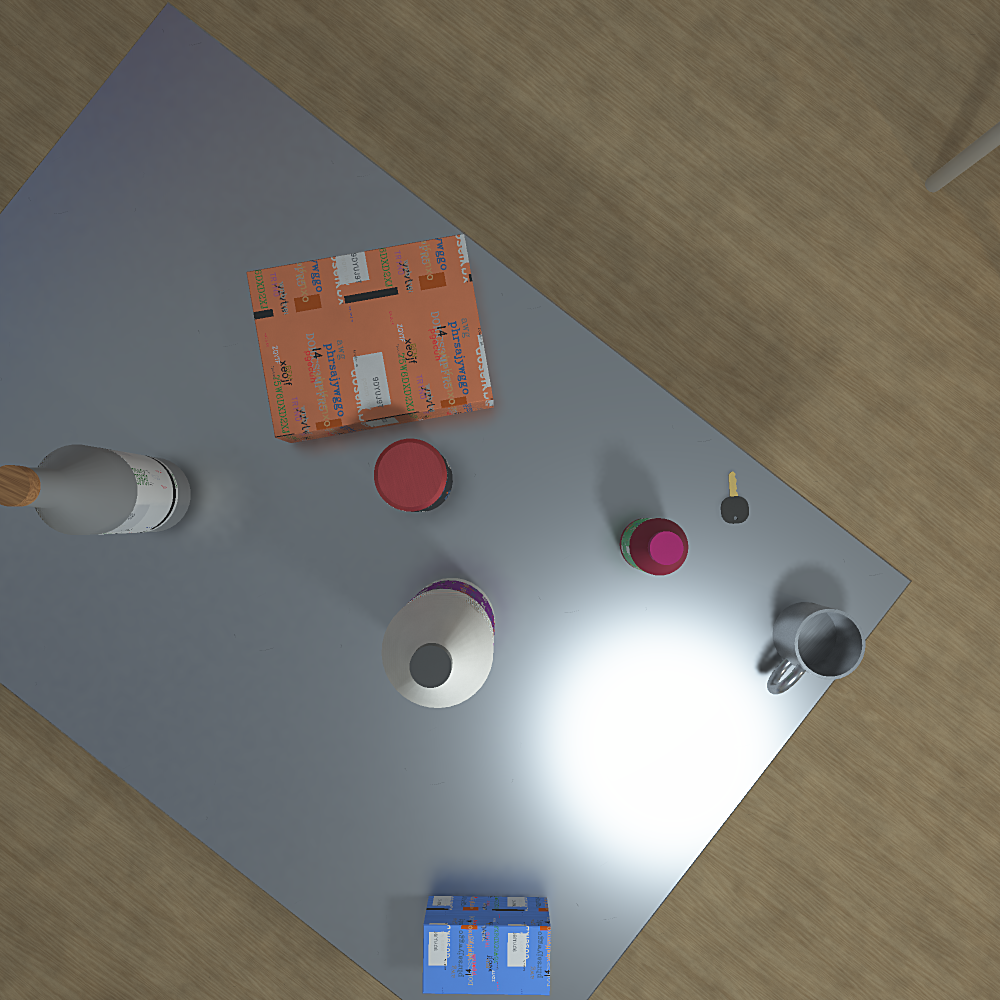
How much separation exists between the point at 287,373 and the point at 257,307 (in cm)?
6.9

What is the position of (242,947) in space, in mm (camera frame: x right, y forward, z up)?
(-439, 1710, -763)

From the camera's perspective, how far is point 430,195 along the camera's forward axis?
5.681ft

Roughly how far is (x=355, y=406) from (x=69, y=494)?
27.3cm

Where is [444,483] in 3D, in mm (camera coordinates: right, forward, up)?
(-50, 904, 15)

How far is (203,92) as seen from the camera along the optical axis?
1030 millimetres

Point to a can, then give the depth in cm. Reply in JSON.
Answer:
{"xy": [412, 476], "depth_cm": 90.1}

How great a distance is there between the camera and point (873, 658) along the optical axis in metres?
1.718

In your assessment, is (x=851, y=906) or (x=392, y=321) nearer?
(x=392, y=321)

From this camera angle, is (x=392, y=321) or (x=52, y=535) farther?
(x=52, y=535)

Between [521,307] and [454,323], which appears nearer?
[454,323]

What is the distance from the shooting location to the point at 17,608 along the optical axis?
3.350ft

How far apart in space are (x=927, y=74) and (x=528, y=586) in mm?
1301

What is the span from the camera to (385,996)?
170.9 cm

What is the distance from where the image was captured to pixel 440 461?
35.53 inches

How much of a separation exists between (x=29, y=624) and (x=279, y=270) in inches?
17.43

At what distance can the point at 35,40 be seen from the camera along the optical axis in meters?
1.736

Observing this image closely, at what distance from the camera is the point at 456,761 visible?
101.9 cm

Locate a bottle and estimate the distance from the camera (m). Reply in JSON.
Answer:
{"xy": [654, 545], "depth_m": 0.895}
